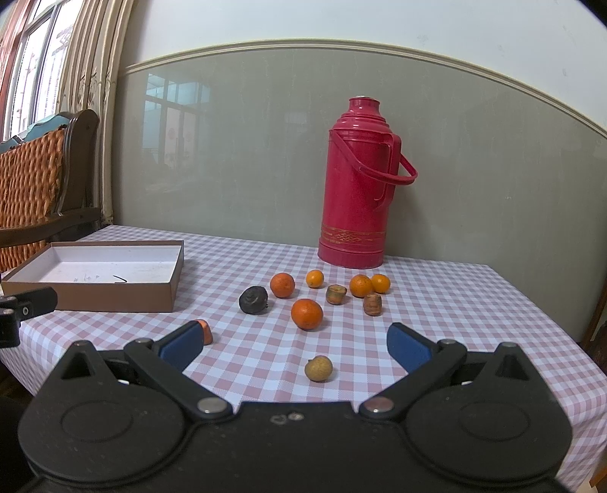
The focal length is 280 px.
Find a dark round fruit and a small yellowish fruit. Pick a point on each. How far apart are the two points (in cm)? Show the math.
Dark round fruit: pixel (253, 300), depth ≈ 38.4 cm
Small yellowish fruit: pixel (319, 368), depth ≈ 26.3 cm
Difference in the image plane ≈ 9.5 cm
Depth difference = 38.4 - 26.3 = 12.1 cm
Straight-line distance = sqrt(difference in the image plane^2 + depth difference^2) = sqrt(9.5^2 + 12.1^2) = 15.4 cm
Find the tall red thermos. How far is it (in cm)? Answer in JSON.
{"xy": [359, 186], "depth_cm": 54.5}
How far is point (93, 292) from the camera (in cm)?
32.3
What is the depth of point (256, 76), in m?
0.645
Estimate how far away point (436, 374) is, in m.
0.067
